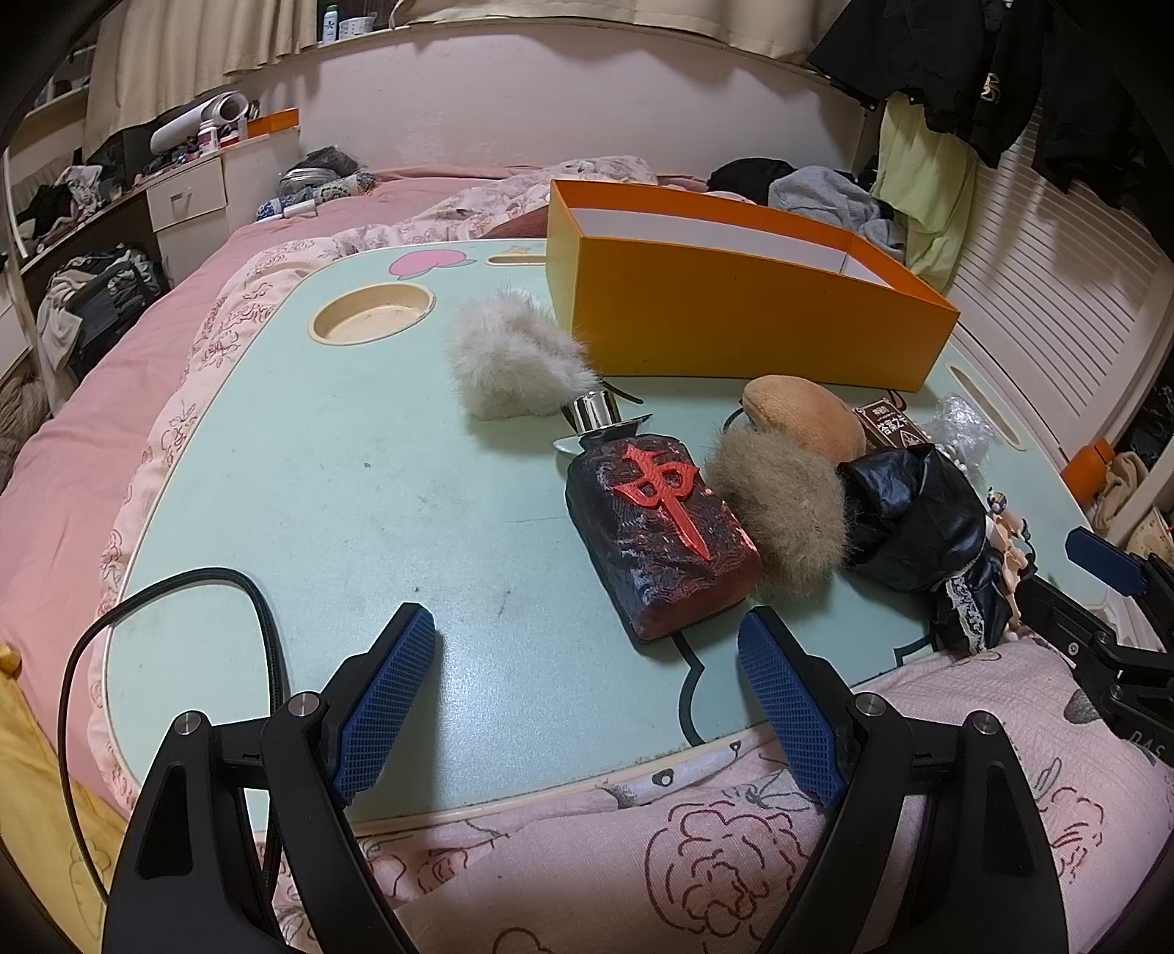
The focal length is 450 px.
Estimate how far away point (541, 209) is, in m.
0.365
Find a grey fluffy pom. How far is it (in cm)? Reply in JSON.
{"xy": [780, 488], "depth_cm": 12.5}
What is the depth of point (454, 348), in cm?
15.0
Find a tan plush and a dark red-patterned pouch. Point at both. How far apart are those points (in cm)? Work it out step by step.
Tan plush: pixel (780, 402), depth ≈ 16.0 cm
Dark red-patterned pouch: pixel (670, 551), depth ≈ 11.4 cm
Gap across the image ≈ 7.3 cm
Depth gap = 16.0 - 11.4 = 4.6 cm
Straight-line distance = √(gap across the image² + depth gap²) = √(7.3² + 4.6²) = 8.6 cm
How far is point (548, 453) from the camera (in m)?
0.171
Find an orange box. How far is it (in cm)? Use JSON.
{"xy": [662, 279], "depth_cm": 16.5}
